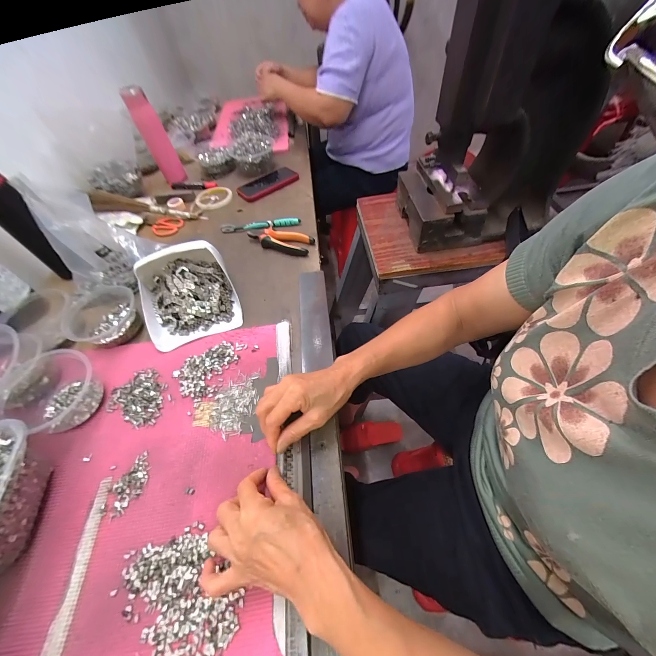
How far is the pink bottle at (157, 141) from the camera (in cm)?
77.0
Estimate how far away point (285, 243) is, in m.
0.599
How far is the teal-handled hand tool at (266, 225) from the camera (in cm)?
65.9
